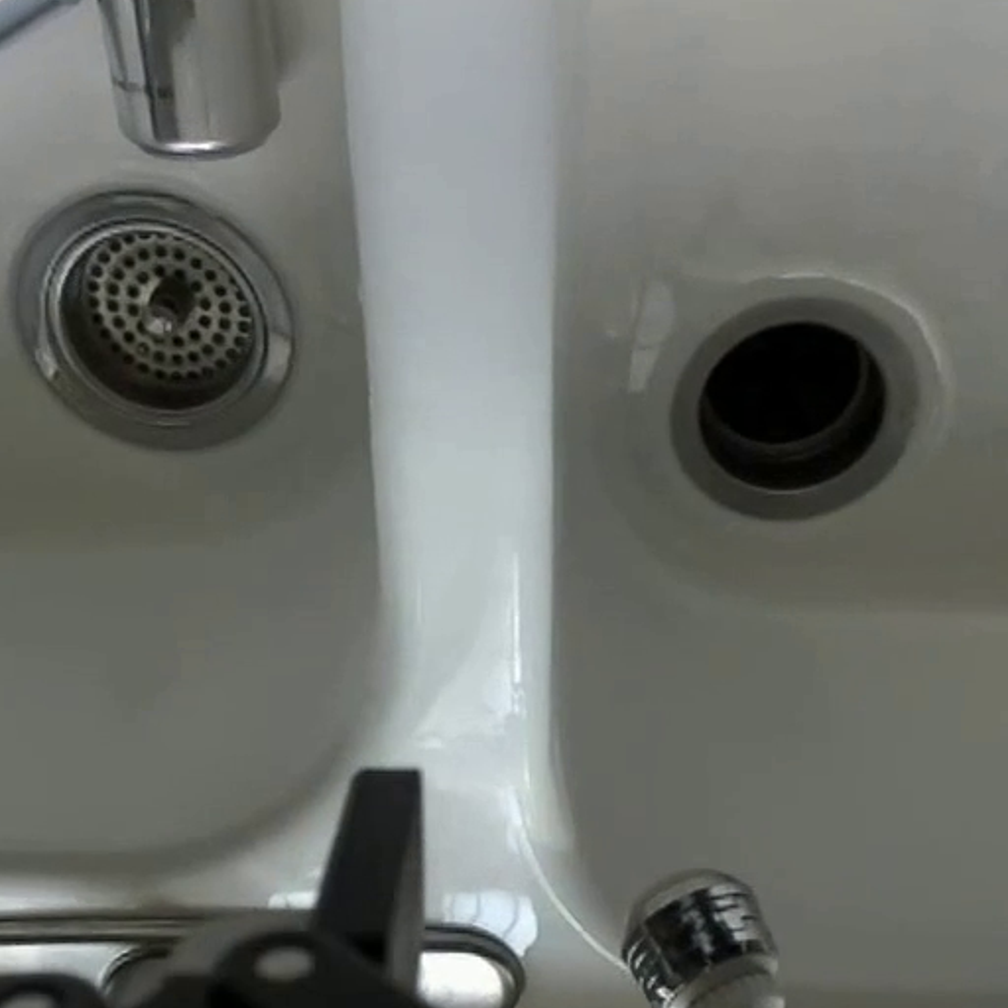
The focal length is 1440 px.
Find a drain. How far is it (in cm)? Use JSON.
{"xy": [148, 296], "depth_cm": 61.3}
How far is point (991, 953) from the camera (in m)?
0.564
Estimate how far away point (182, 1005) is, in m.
0.116
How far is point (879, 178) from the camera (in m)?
0.614
